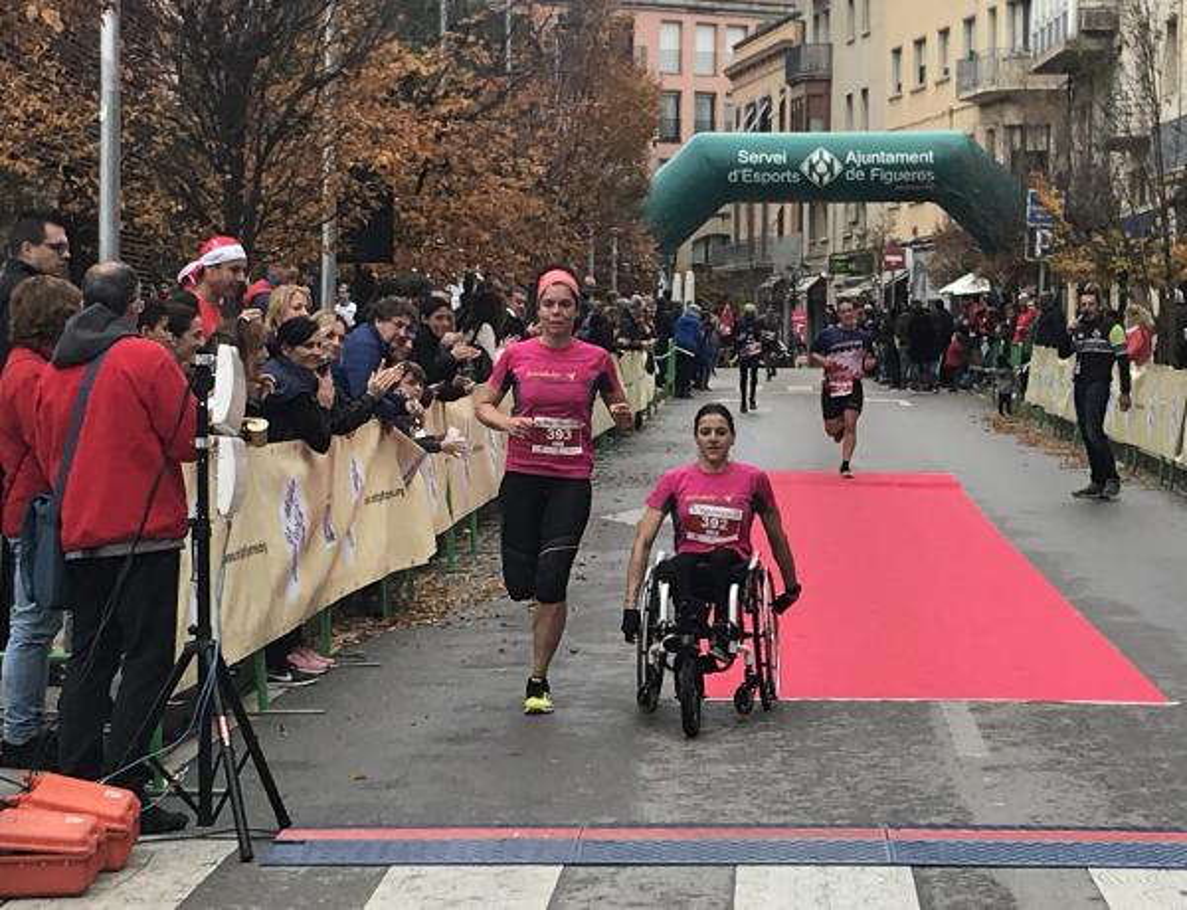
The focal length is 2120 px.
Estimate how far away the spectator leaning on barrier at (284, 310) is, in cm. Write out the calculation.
Edges: (275, 288), (275, 332)
True size ≈ 21.9 cm
Size in the image = 332 - 288 = 44 px
Depth = focal length × true size / size in the image = 2120 × 21.9 / 44 = 1055.2 cm
